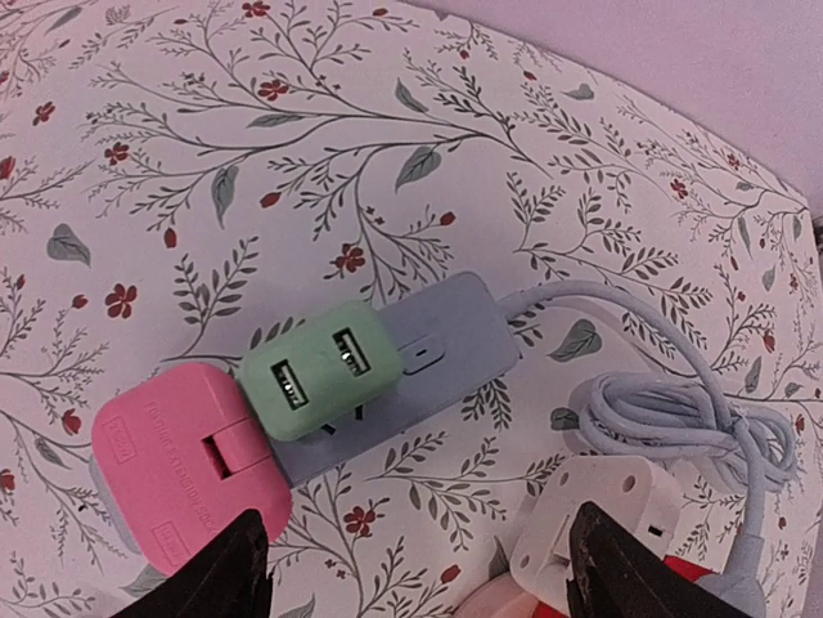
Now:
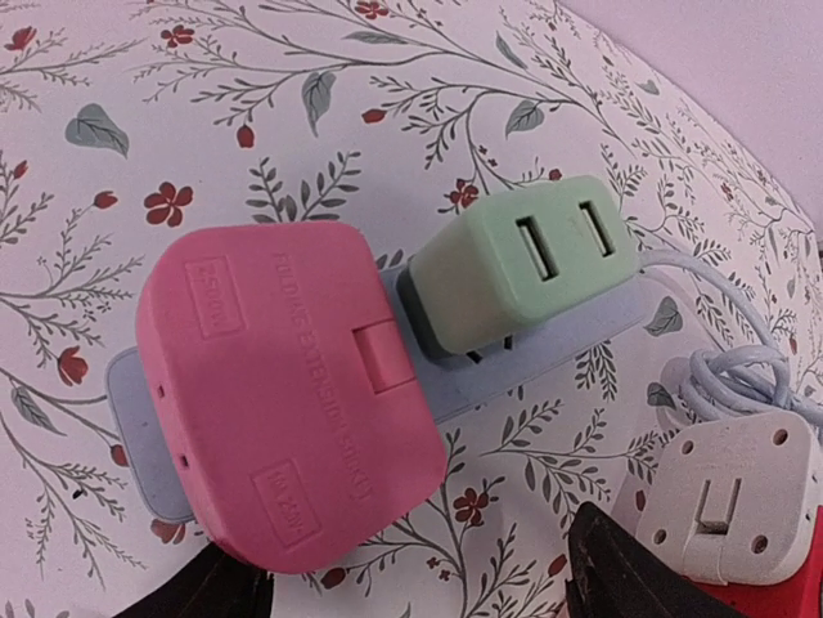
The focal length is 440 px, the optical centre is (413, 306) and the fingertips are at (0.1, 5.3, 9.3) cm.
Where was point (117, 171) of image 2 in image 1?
[85, 278]
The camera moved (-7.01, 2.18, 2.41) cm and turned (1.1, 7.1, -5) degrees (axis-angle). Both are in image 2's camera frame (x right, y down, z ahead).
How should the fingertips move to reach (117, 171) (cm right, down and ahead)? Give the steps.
Match in image 1: (85, 278)
Lens distortion: too large to triangulate
Depth ~ 12.2 cm
Right of the camera ~ -10.1 cm
Down from the camera ~ -4.6 cm
Offset = (right, down, depth) - fingertips = (-10.1, -4.6, 12.2) - (0.1, 5.3, 9.3) = (-10.2, -9.9, 2.9) cm
If I closed now, would that point be between the fingertips? no
